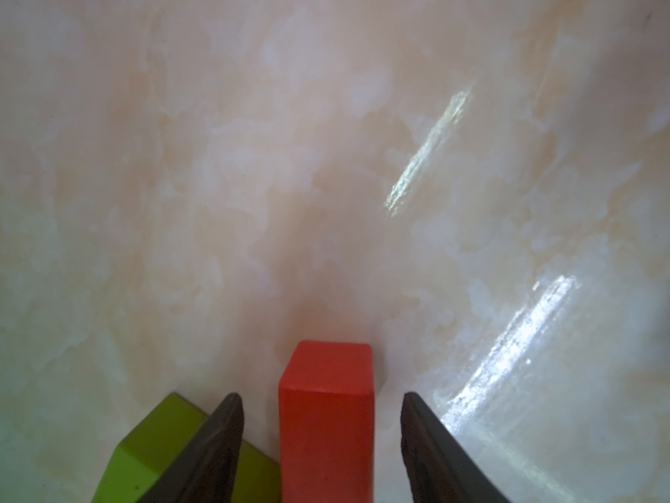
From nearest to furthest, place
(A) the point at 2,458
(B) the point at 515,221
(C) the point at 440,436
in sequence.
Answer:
1. (C) the point at 440,436
2. (B) the point at 515,221
3. (A) the point at 2,458

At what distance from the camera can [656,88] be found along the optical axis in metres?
0.089

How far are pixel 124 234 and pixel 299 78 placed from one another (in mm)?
92

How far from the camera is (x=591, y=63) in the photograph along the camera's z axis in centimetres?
8.9

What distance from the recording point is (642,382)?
0.331 feet

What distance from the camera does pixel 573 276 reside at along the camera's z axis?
0.098 metres

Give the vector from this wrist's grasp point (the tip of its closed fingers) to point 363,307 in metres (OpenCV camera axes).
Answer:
(0.014, -0.029, 0.011)

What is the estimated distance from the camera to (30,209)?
0.383ft

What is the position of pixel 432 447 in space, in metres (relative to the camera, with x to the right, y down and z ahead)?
(0.024, 0.046, 0.072)

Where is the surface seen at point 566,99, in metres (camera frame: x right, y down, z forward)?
(0.073, -0.045, 0.091)

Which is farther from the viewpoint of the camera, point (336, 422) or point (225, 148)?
point (225, 148)

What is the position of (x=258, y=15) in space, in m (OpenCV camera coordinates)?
(-0.027, -0.078, 0.097)

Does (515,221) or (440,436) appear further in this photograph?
(515,221)

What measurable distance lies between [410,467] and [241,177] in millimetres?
108

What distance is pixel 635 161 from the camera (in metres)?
0.092

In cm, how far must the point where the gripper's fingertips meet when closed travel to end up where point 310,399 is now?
1.7

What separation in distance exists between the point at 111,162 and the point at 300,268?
0.285 feet

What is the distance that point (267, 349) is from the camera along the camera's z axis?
114 millimetres

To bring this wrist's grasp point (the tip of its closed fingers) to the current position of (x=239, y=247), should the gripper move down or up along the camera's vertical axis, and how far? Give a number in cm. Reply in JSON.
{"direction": "up", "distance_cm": 5.0}

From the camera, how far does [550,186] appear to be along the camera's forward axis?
0.312 feet

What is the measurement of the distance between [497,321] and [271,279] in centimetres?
8.4

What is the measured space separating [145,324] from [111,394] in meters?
0.038

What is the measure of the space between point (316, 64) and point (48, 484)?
22.3 centimetres

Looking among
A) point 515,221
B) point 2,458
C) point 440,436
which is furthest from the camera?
point 2,458

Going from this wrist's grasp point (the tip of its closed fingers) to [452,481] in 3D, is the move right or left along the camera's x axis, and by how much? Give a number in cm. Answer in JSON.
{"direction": "right", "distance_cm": 2.9}

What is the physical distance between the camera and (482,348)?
4.12 inches

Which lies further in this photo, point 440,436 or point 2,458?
point 2,458
